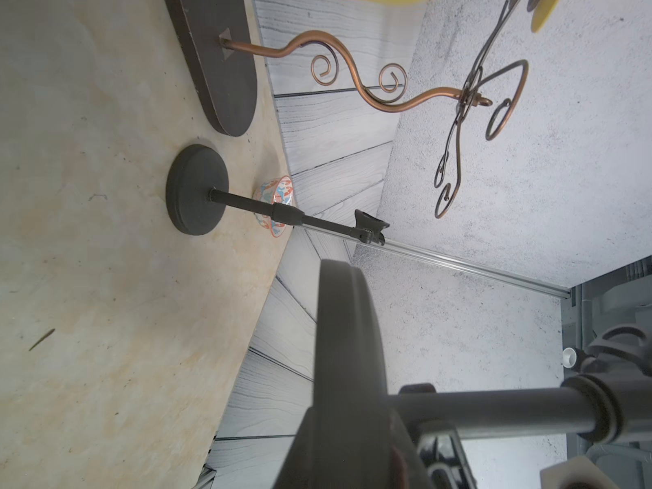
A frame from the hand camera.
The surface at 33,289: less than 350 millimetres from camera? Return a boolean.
True

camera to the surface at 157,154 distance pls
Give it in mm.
~322 millimetres.

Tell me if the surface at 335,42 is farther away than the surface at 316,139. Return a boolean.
False

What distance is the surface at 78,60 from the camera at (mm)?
~234 millimetres.

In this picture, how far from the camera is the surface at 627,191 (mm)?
~527 millimetres.

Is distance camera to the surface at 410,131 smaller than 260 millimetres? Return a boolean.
False

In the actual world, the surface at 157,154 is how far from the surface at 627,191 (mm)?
~832 millimetres.

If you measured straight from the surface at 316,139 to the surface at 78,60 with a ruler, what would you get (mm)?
~470 millimetres.

